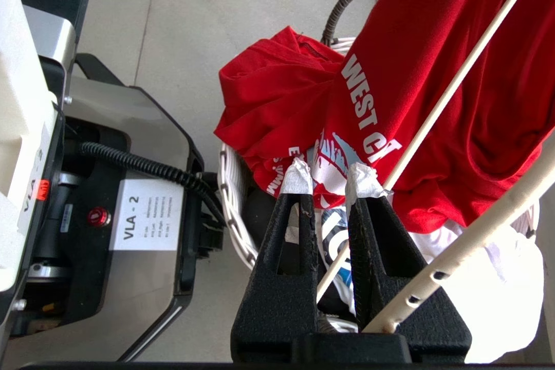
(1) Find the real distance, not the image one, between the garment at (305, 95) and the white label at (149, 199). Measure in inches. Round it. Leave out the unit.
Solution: 11
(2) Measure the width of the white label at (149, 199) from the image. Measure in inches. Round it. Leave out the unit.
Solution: 4
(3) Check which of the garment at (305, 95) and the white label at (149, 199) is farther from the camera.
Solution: white label
